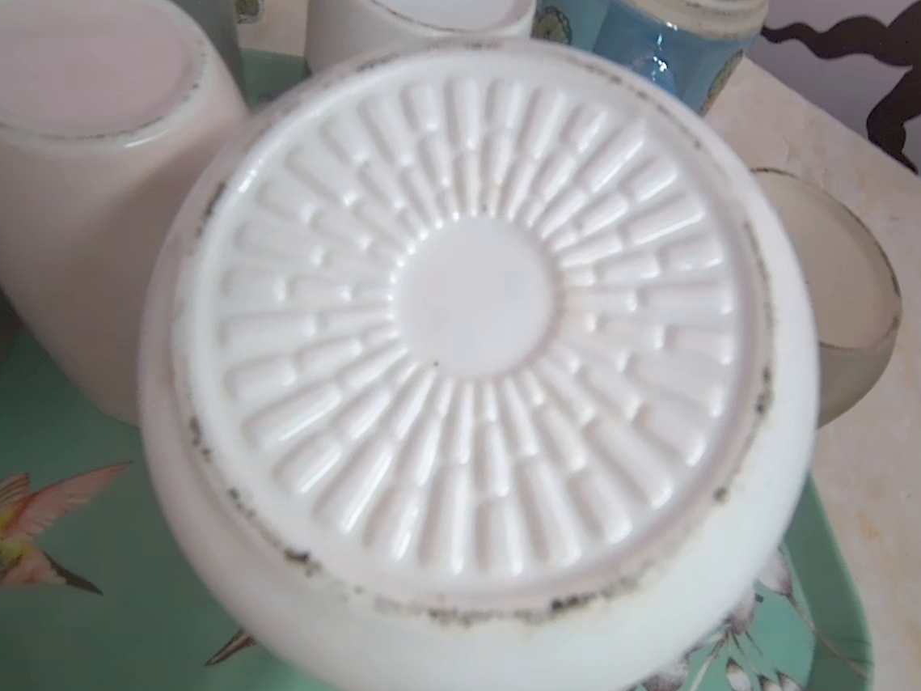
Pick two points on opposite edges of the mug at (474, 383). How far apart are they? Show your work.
Real span ≈ 8.6 cm
Endpoints: (301, 668), (655, 88)
Apparent span = sqrt((655 - 301)^2 + (668 - 88)^2) = 679 px
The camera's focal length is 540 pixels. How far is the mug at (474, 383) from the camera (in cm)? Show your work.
Depth = focal length * real span / apparent span = 540 * 8.6 / 679 = 6.8 cm
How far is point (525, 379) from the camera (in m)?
0.070
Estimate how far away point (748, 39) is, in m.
0.187
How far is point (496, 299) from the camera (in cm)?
7.4
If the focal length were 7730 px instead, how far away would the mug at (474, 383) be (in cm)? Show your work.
Depth = focal length * real span / apparent span = 7730 * 8.6 / 679 = 97.9 cm
